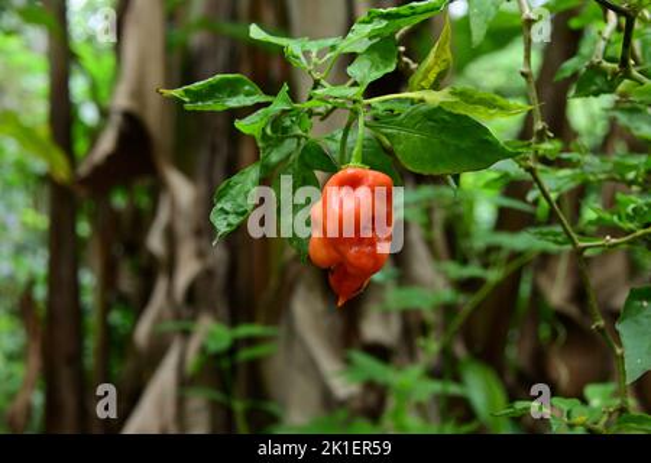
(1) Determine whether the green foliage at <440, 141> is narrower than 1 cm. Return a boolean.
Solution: False
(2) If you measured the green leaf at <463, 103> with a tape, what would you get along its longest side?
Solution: Roughly 5.9 cm.
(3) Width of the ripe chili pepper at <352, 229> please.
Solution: Roughly 3.0 cm.
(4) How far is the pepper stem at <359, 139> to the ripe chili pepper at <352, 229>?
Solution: Roughly 3.5 cm.
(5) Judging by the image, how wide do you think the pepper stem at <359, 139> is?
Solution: Roughly 0.3 cm.
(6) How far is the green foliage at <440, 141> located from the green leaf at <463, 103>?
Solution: Roughly 1.7 cm.
